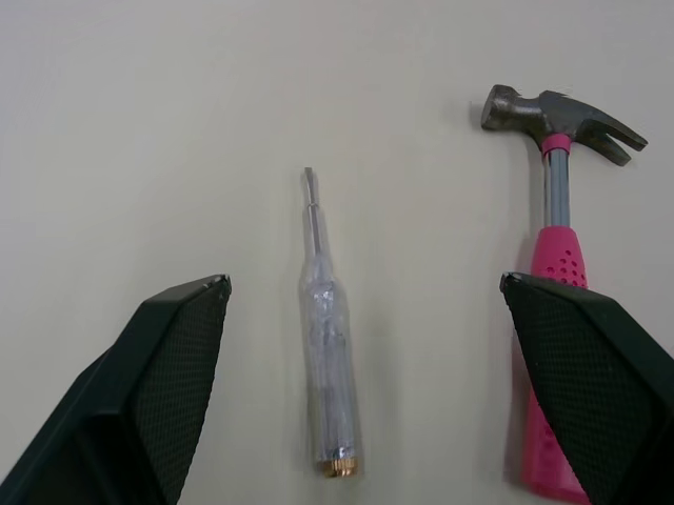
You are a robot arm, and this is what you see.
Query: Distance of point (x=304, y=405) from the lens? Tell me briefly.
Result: Around 143 millimetres.
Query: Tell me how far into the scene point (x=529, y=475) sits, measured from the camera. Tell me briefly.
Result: Roughly 119 millimetres from the viewpoint.
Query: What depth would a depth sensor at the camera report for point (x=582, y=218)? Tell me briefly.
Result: Looks like 171 millimetres.
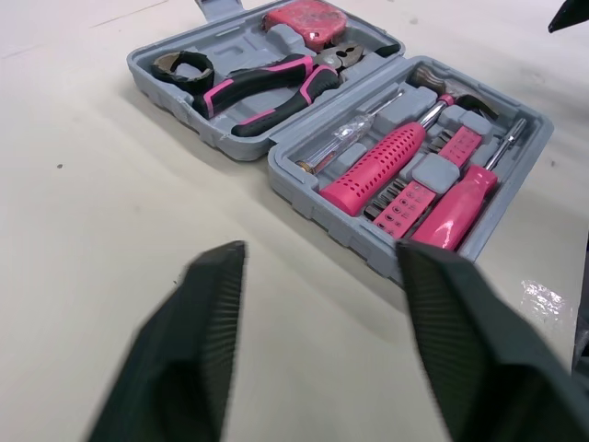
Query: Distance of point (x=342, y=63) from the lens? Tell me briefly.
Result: Around 266 millimetres.
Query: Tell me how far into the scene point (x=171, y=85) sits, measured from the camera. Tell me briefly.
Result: Roughly 216 millimetres from the viewpoint.
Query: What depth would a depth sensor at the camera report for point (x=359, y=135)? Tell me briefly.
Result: Looks like 223 millimetres.
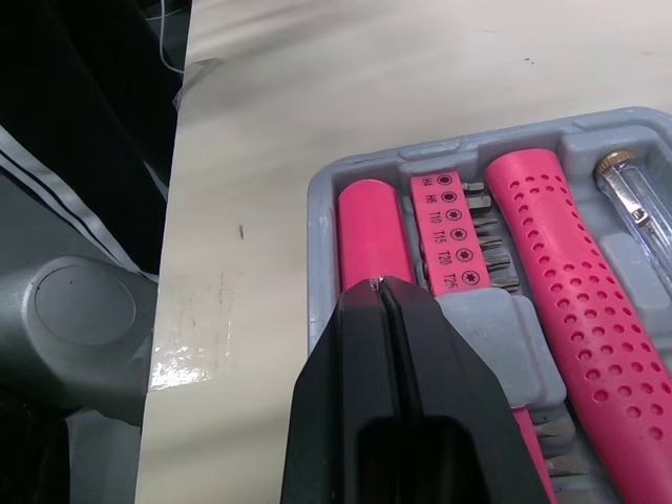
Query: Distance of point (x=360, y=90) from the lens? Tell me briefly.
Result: Around 193 millimetres.
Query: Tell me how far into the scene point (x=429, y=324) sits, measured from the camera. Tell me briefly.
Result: Roughly 76 millimetres from the viewpoint.
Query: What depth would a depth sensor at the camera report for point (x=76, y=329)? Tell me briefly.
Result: Looks like 244 millimetres.
